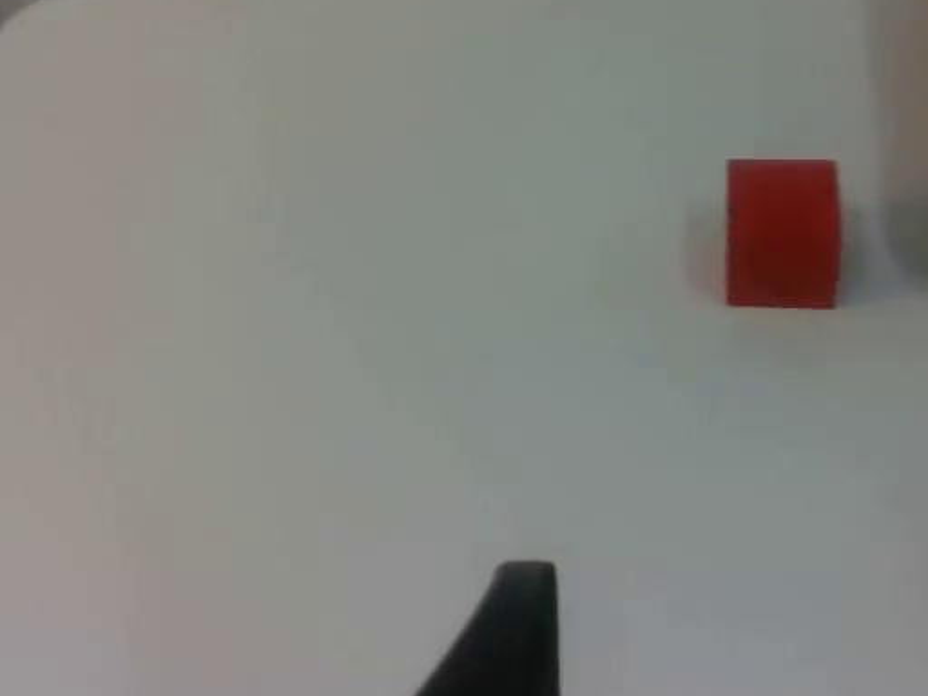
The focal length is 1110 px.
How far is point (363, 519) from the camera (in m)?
0.459
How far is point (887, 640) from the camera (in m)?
0.409
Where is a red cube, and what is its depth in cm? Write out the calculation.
Location: (783, 200)
Edge pixels: (783, 160), (783, 307)
Apparent size = 307 - 160 = 147 px
True size: about 6.6 cm
Distance from the camera = focal length * true size / apparent size = 1110 * 6.6 / 147 = 49.8 cm
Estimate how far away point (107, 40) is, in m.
0.692
